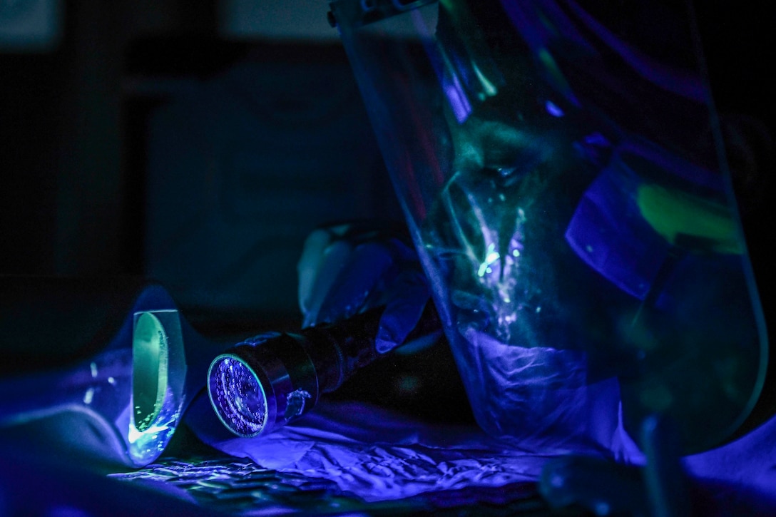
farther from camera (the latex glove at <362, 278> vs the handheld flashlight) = The latex glove
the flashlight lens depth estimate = 51.7 centimetres
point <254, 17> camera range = 90.7 centimetres
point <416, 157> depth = 52.6 centimetres
